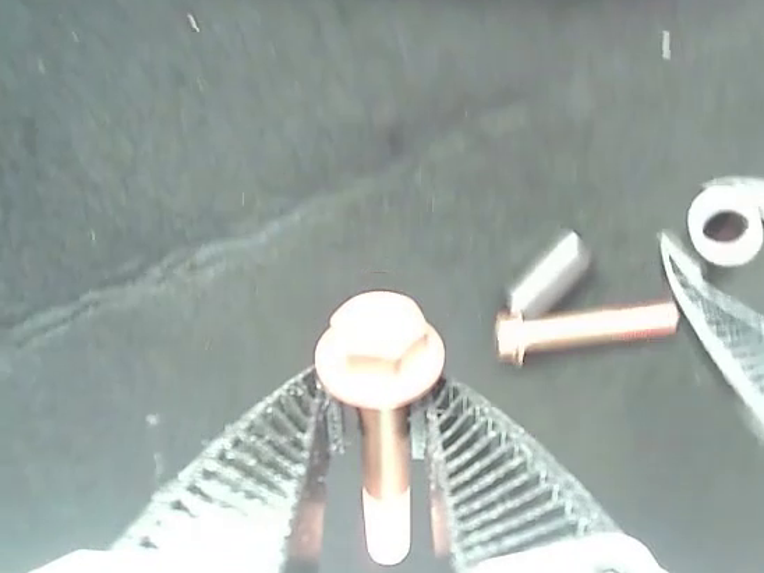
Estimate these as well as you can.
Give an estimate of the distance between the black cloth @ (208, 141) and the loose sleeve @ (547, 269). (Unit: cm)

Best guess: 15.4 centimeters.

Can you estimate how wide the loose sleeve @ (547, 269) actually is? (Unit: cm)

roughly 1.9 centimeters

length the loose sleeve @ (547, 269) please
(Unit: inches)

I'd put the loose sleeve @ (547, 269) at 1.6 inches.

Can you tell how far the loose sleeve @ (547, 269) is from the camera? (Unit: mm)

Estimated at 262 millimeters.

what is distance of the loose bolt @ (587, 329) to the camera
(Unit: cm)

Maybe 26.3 centimeters.

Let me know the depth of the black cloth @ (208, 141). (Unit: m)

Around 0.271 meters.

